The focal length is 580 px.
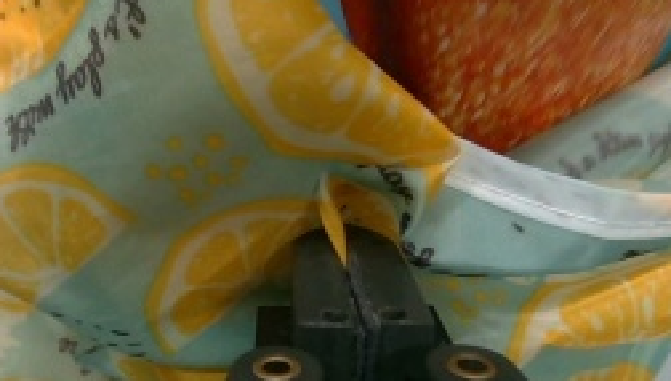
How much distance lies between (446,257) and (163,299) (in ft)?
0.162

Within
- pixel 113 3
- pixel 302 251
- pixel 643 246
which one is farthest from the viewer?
pixel 643 246

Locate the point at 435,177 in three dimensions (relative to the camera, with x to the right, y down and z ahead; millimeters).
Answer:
(16, -2, 95)

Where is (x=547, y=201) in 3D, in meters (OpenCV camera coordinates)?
(0.036, 0.002, 0.104)

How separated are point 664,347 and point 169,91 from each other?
128 mm

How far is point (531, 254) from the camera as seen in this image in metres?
0.108

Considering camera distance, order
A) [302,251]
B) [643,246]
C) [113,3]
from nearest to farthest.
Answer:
[113,3] < [302,251] < [643,246]

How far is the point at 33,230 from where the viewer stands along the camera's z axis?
83mm

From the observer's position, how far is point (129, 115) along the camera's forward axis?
0.261 feet

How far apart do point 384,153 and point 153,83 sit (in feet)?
0.119

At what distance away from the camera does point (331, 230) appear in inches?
3.77

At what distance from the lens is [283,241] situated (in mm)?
96

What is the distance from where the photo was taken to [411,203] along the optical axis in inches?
3.81

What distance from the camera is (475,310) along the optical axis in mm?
111

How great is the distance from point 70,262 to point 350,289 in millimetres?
44

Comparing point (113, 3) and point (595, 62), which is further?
point (595, 62)

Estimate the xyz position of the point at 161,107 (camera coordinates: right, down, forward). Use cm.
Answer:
(-2.5, -1.2, 8.0)

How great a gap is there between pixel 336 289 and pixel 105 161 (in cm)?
3.9

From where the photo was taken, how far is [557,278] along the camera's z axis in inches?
4.49

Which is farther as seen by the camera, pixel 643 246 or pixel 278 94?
pixel 643 246

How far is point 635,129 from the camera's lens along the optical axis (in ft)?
0.451

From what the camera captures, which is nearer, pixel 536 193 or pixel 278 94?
pixel 278 94

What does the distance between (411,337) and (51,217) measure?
0.056 metres
